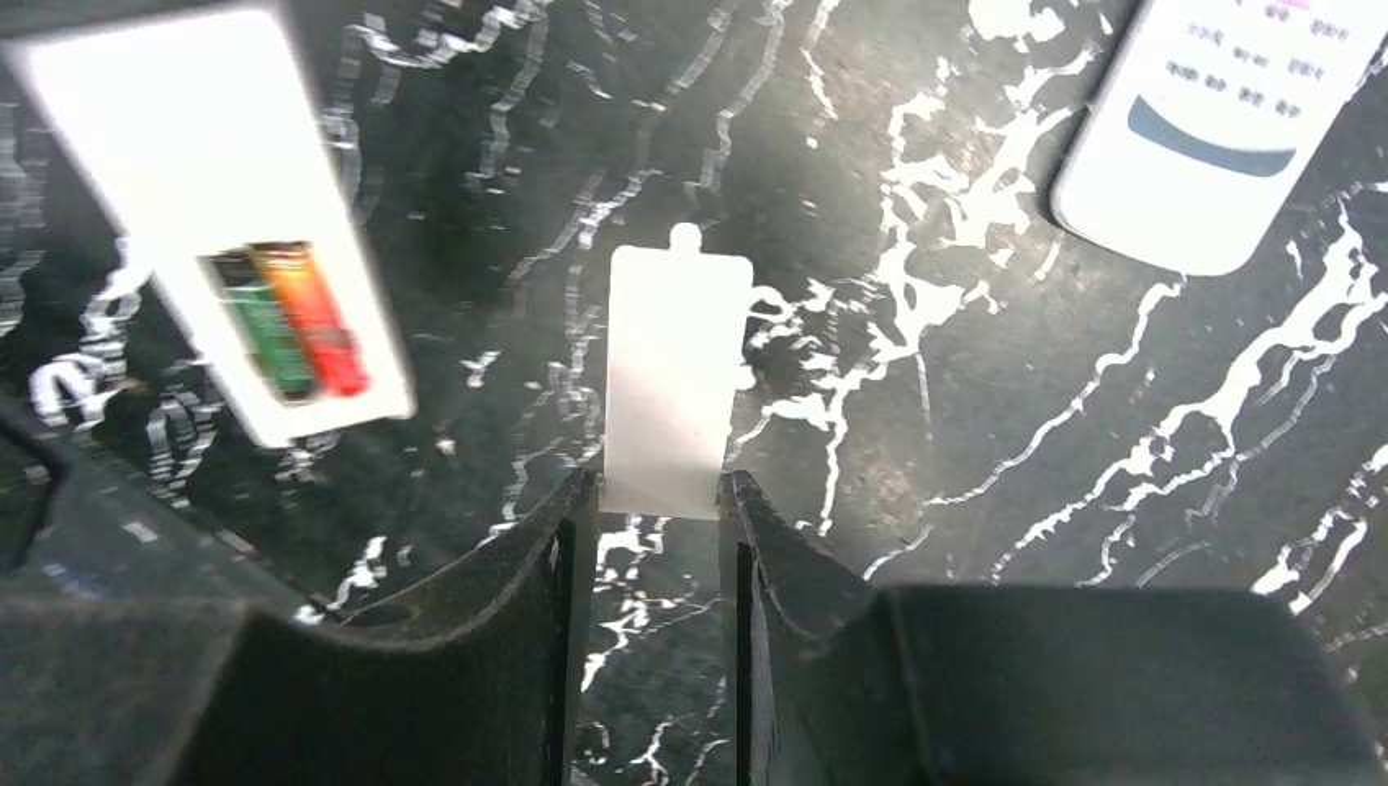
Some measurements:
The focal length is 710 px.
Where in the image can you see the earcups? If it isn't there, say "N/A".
N/A
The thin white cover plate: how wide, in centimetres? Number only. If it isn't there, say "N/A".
2.5
